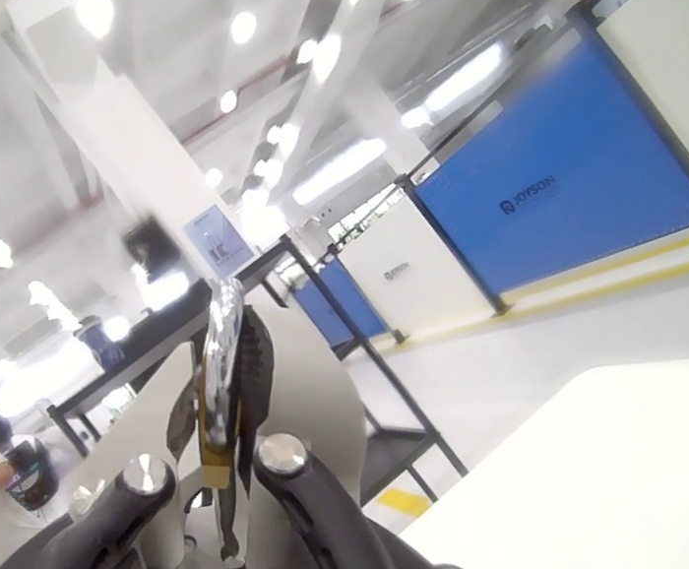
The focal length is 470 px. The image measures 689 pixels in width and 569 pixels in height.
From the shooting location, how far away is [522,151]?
273.0 cm

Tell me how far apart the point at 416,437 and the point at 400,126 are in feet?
22.066

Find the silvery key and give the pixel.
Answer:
[219,344]

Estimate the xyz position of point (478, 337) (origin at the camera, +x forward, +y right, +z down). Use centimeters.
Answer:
(335.4, 85.0, 34.9)

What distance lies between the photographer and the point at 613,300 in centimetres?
252.6

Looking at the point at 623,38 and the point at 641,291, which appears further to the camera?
the point at 641,291

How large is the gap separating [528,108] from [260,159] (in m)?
5.550

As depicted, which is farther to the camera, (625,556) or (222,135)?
(222,135)

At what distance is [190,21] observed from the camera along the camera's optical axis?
4822 millimetres

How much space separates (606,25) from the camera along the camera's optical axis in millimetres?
2161

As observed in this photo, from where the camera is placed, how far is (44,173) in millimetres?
4847

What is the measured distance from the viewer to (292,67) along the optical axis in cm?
682.1

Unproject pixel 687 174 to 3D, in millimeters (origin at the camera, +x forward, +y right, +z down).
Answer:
(2278, 1370, -436)

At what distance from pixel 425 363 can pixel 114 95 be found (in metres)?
3.343

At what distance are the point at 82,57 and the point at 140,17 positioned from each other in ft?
3.465

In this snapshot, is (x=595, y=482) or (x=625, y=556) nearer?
(x=625, y=556)

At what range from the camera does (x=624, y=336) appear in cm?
219.4

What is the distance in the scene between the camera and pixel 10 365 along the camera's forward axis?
19.749 ft
